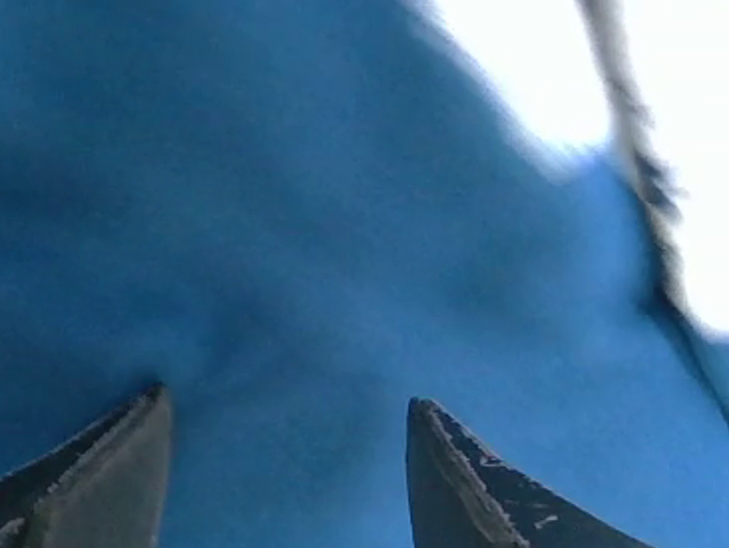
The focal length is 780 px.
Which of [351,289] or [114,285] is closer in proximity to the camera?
[114,285]

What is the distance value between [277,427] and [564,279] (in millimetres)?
69

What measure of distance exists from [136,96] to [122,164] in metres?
0.011

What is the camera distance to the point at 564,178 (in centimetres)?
15.8

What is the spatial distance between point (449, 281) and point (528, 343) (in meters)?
0.029

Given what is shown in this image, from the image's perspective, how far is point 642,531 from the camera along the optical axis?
210mm

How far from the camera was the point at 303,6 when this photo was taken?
0.130 meters

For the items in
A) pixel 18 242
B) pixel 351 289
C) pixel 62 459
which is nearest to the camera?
pixel 62 459

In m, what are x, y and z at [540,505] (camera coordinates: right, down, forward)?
(0.021, 0.027, 0.092)

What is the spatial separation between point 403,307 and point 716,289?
77 mm

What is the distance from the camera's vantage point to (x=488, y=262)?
0.163 m

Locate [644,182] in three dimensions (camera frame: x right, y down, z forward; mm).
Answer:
(57, -18, 164)

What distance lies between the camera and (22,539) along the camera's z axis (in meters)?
0.078

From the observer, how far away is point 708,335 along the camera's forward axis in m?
0.192

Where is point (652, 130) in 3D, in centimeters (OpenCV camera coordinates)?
(5.5, -2.7, 15.5)

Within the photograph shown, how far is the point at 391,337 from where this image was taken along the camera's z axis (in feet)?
0.531

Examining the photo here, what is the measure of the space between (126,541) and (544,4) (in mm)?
115

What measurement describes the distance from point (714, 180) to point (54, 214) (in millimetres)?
127

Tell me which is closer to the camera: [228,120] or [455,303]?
[228,120]

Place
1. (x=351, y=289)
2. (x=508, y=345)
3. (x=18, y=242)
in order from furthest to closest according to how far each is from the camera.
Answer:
(x=508, y=345) > (x=351, y=289) > (x=18, y=242)

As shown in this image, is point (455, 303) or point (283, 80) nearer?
point (283, 80)

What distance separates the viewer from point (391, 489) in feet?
0.582

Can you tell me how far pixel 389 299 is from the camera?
6.23 inches
